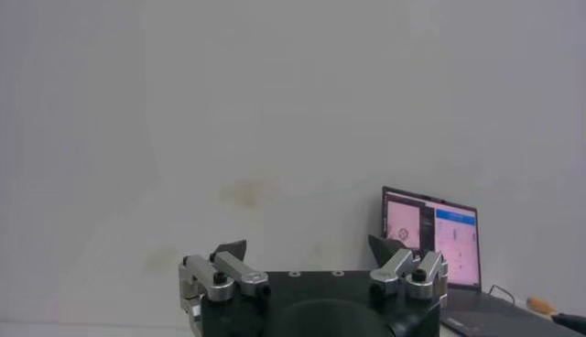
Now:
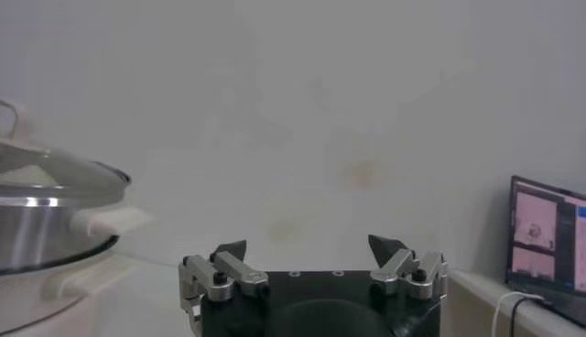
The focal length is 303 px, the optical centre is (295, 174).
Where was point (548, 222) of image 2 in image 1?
[413, 225]
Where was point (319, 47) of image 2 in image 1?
[194, 67]
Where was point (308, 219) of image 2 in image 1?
[190, 244]
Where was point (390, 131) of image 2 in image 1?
[271, 150]
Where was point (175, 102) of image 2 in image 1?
[21, 124]
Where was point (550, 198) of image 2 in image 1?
[414, 204]
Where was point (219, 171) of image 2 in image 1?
[83, 201]
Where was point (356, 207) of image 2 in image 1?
[242, 227]
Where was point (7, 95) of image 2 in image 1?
out of view
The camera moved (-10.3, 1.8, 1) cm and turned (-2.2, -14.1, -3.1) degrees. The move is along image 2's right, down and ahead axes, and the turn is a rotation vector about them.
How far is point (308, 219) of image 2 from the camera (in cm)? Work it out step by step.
In image 1: (190, 244)
Lens distortion: small
Without the rotation = (190, 244) rotated by (2.2, 14.1, 3.1) degrees = (266, 225)
Parallax in x = 266 − 308 = -42 px
Pixels from centre = 266 − 295 = -29 px
Depth = (focal length × move right − pixels from centre × move ahead) ÷ parallax = (303 × (-10.3) − (-29) × 1) ÷ (-42) = (-3120.9 − (-29)) ÷ (-42) = -3091.9 ÷ (-42) = 73.6 cm
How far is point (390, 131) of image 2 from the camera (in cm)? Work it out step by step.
In image 1: (271, 150)
Lens distortion: small
Without the rotation = (271, 150) rotated by (2.2, 14.1, 3.1) degrees = (348, 139)
Parallax in x = 348 − 390 = -42 px
Pixels from centre = 348 − 295 = 53 px
Depth = (focal length × move right − pixels from centre × move ahead) ÷ parallax = (303 × (-10.3) − 53 × 1) ÷ (-42) = (-3120.9 − 53) ÷ (-42) = -3173.9 ÷ (-42) = 75.6 cm
